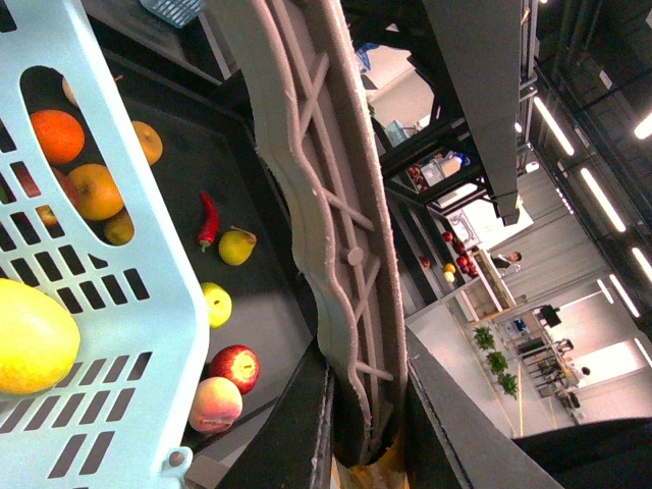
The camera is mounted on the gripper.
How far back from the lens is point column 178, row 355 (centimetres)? Approximately 25.1cm
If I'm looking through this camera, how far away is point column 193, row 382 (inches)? Approximately 9.6in
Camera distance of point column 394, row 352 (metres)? Approximately 0.079m
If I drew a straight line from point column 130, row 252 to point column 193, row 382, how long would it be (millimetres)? Approximately 91mm
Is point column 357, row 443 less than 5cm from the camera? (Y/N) N
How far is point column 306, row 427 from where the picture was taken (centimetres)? Approximately 6.4cm
